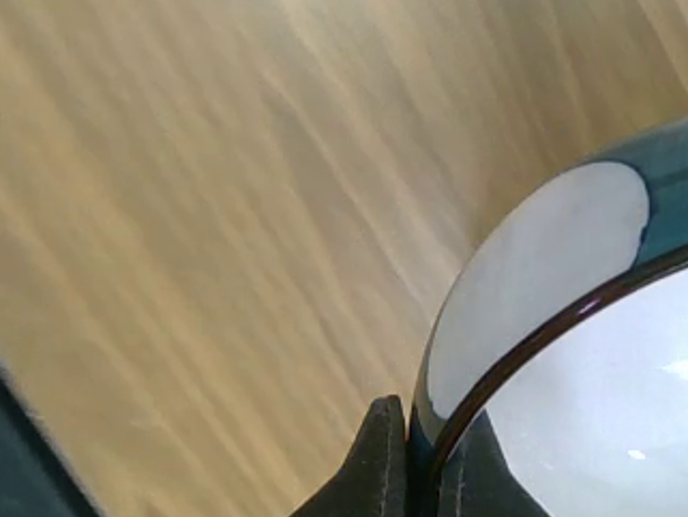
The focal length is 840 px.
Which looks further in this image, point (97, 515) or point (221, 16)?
point (97, 515)

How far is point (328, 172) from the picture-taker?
0.202 meters

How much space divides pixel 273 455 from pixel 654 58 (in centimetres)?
14.1

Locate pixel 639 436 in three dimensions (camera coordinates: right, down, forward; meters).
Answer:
(0.059, 0.036, 0.162)

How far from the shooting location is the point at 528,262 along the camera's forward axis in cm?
11.1

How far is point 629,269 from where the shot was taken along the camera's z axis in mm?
95

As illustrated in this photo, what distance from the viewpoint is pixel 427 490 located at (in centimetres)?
10.2

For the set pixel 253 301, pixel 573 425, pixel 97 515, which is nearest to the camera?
pixel 573 425

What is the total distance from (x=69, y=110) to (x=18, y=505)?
0.121 m

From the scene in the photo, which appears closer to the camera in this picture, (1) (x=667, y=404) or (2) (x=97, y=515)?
(1) (x=667, y=404)

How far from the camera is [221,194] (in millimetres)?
212

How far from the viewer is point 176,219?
0.713 ft

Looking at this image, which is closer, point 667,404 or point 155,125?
point 667,404

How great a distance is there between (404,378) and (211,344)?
0.052 meters

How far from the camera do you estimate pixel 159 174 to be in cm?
21.5

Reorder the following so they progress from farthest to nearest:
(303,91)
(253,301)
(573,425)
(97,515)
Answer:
(97,515), (253,301), (303,91), (573,425)

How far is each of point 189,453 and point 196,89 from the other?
10.0 centimetres

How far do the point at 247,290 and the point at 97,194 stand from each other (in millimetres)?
44

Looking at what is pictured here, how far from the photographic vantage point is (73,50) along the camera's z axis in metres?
0.211

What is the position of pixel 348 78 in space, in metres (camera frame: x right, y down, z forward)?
(0.001, -0.040, 0.194)

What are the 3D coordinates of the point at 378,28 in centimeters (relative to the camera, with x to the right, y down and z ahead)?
(0.8, -5.0, 18.9)

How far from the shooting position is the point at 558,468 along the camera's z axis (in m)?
0.158

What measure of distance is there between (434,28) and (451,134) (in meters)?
0.023
